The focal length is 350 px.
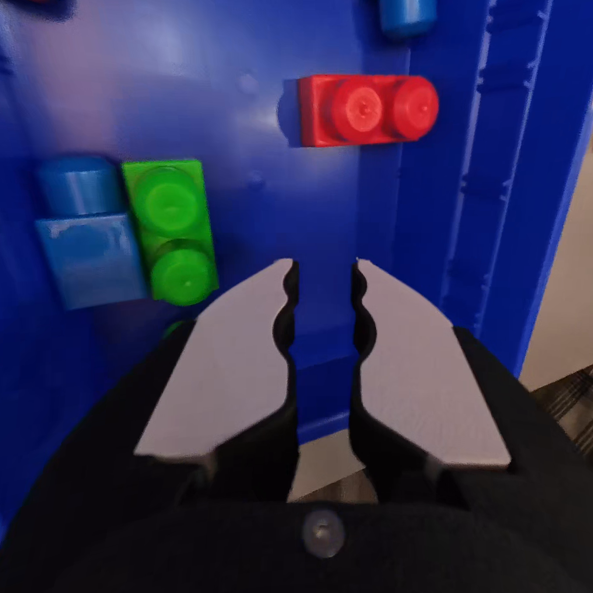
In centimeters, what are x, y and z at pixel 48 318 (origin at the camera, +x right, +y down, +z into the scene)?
(-9.4, 0.9, 14.5)

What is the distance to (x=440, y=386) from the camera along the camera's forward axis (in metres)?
0.074

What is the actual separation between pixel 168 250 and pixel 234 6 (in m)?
0.111

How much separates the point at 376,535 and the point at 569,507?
33mm

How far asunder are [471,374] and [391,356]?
0.061 feet

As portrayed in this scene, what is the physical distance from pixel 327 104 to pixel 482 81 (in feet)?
0.240

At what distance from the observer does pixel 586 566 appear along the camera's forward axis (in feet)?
0.155

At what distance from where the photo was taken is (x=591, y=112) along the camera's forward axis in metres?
0.122

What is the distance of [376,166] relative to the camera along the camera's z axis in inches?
8.22

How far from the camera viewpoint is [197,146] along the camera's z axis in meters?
0.173

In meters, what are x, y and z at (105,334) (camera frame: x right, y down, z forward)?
(-0.099, 0.020, 0.195)

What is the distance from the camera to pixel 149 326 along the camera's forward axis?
7.94 inches

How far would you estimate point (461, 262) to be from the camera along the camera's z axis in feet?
0.619

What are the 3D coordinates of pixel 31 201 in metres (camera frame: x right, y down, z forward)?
(-0.099, -0.036, 0.143)

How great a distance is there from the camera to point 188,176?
148mm

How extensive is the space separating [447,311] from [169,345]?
16.9 cm

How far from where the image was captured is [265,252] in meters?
0.208

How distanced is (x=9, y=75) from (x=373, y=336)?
166 mm
